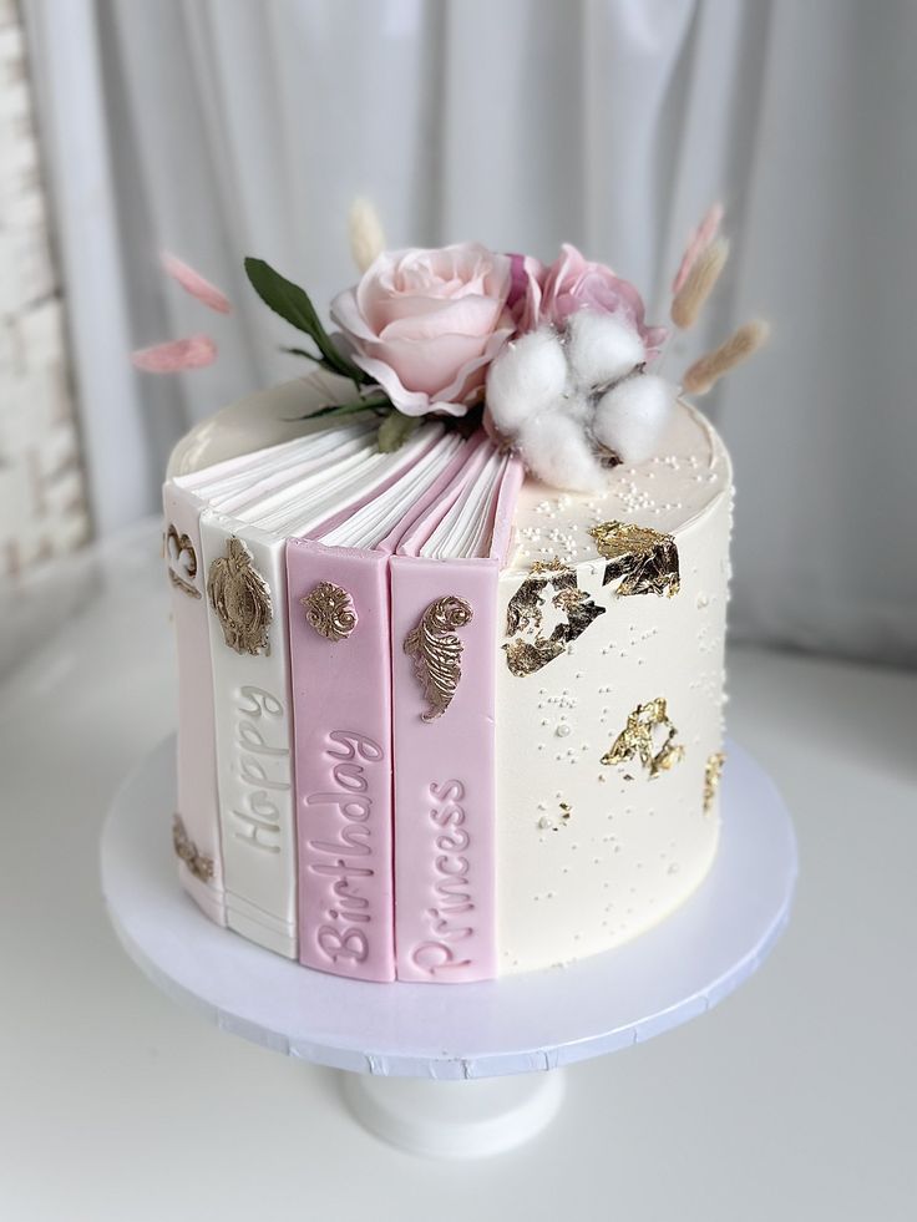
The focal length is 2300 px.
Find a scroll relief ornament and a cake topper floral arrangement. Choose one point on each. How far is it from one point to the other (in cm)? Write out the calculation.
Scroll relief ornament: at (439, 652), depth ≈ 74.8 cm
Cake topper floral arrangement: at (497, 345), depth ≈ 81.5 cm
Gap across the image ≈ 10.9 cm
Depth gap = 81.5 - 74.8 = 6.7 cm
Total distance = sqrt(gap across the image^2 + depth gap^2) = sqrt(10.9^2 + 6.7^2) = 12.8 cm
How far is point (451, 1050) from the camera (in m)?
0.775
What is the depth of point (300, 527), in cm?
76.6
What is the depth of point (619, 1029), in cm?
78.5
